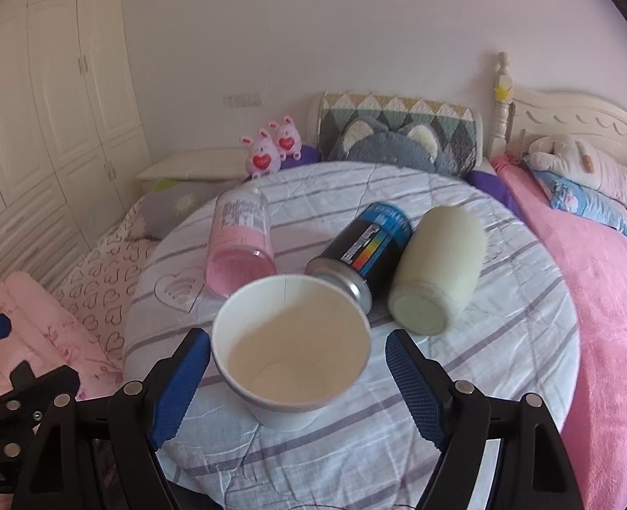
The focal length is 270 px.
> Is the spot at (185, 72) less than 300cm out from the lens? True or false?
true
> From where the camera is, is the spot at (290, 35) the more distant one compared to the spot at (178, 325)? True or false?
true
> As seen in the photo, which lies farther from the camera: the spot at (310, 339) or the spot at (509, 289)?
the spot at (509, 289)
> How far does the spot at (442, 170) lie from the point of view of this shot?
93.0cm
